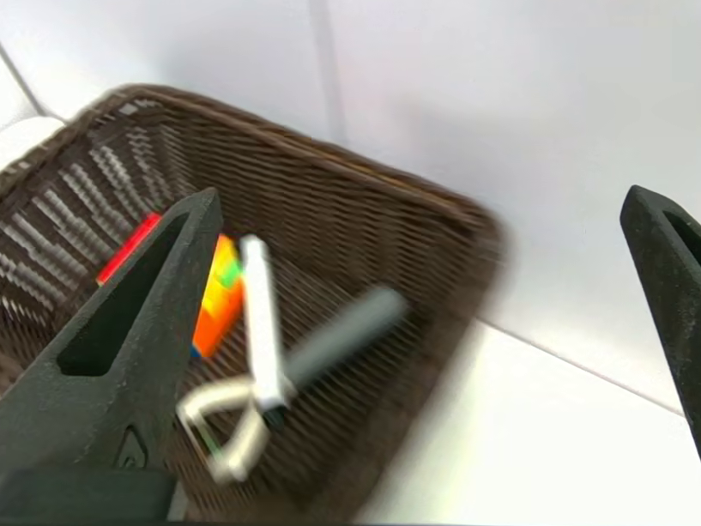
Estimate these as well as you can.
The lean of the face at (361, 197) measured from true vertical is 7°.
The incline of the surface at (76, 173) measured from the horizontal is 77°.
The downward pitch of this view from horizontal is 51°.
